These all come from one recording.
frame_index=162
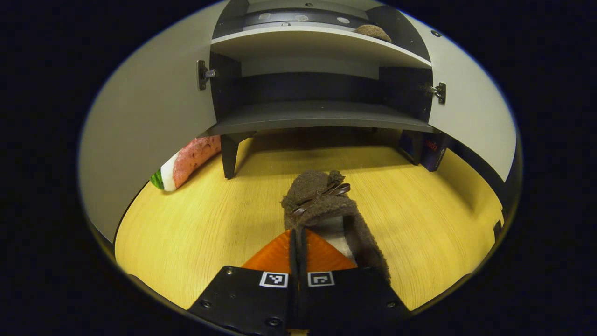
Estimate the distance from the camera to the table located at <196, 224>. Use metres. 0.186 metres
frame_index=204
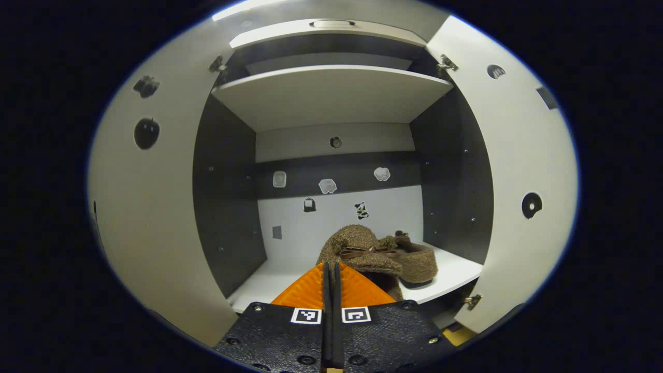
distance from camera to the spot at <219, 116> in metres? 0.230 metres
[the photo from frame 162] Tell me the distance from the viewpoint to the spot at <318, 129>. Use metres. 0.469 metres
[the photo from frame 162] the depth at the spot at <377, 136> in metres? 0.432 metres
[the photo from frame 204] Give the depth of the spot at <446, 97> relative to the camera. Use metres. 0.238 metres
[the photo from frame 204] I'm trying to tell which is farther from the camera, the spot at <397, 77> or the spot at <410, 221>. The spot at <410, 221>
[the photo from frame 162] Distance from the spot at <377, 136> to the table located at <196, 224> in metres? 0.542 metres
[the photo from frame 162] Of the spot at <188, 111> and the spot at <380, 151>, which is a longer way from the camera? The spot at <380, 151>
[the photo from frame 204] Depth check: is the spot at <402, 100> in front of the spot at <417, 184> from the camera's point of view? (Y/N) Y
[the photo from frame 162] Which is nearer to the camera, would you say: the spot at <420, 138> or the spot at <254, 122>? The spot at <254, 122>
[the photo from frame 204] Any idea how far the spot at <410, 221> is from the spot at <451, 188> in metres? 0.179 metres
